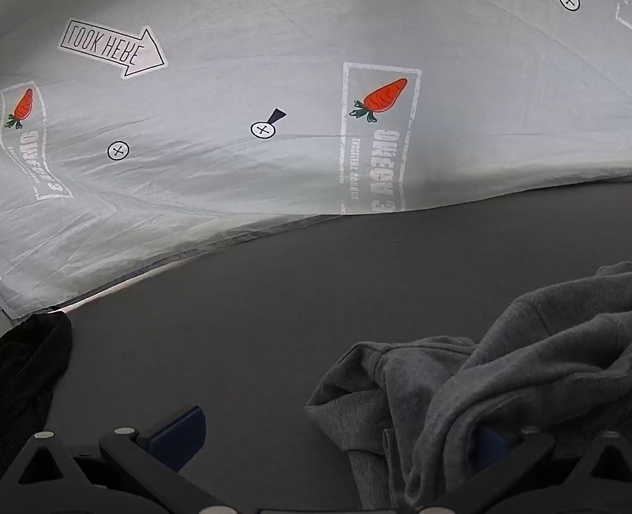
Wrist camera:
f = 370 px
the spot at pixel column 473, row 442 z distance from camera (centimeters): 10.5
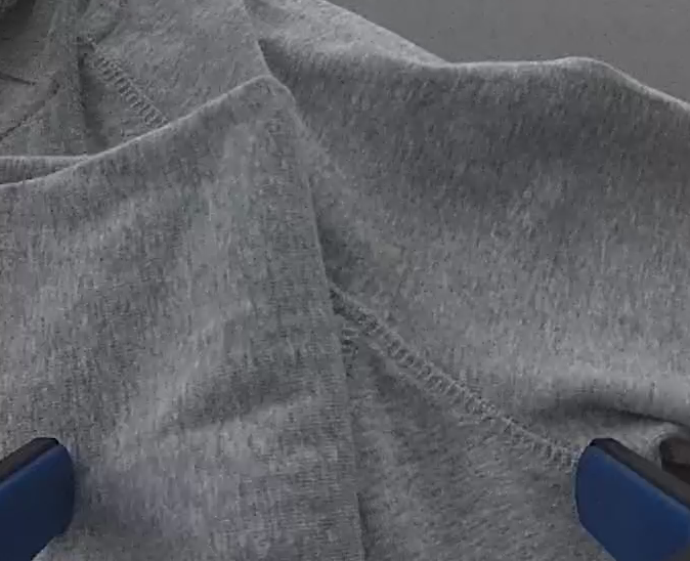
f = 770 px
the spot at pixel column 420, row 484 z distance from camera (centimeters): 15.1
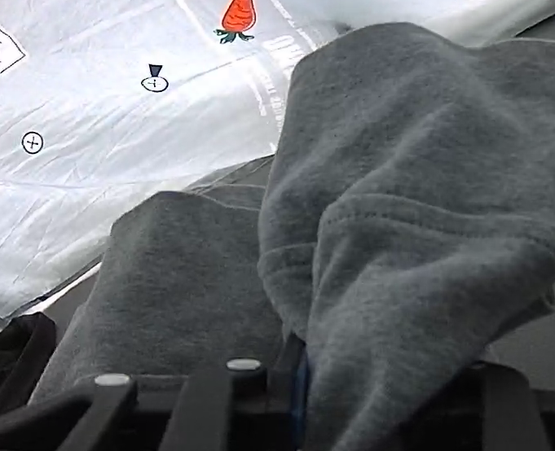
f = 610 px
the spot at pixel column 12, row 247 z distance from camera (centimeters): 83.1
